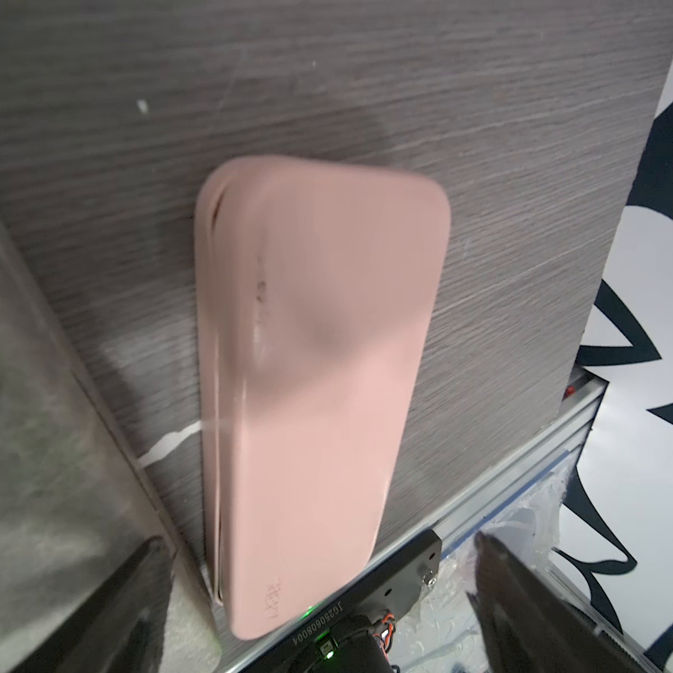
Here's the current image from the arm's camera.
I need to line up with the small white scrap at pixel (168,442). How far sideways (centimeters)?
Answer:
5.3 cm left
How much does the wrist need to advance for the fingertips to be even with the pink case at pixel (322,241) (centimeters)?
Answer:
1.7 cm
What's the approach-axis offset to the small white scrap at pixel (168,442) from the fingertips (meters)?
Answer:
0.029 m
